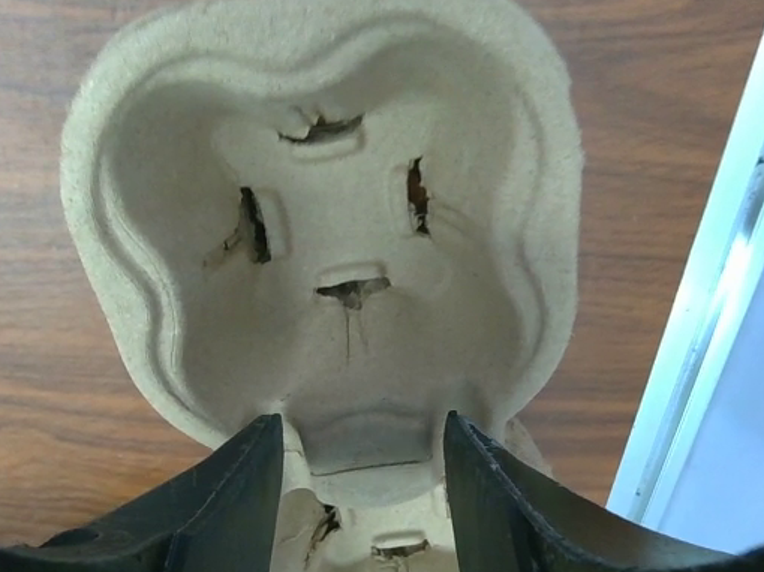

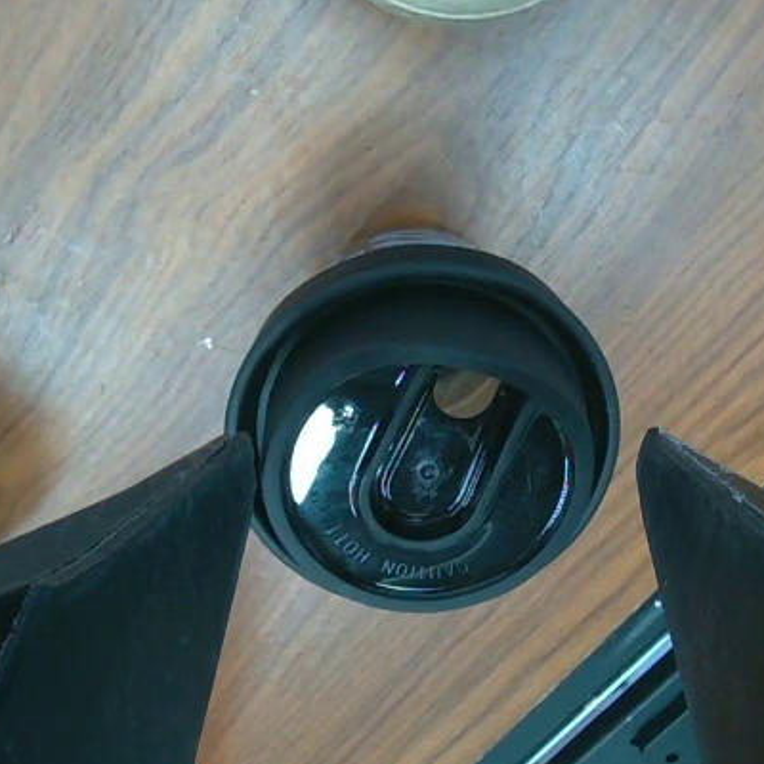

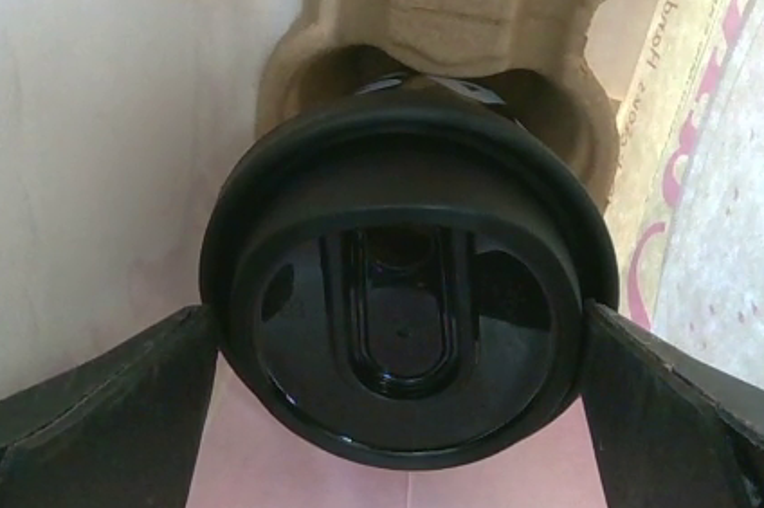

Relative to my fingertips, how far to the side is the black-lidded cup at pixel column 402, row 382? Right 0.2 cm
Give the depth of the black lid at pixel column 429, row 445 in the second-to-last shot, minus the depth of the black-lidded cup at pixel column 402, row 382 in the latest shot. 2.3 cm
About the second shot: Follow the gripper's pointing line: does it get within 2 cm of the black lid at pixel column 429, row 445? Yes
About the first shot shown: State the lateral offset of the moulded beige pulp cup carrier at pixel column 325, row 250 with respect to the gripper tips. Left 1.0 cm
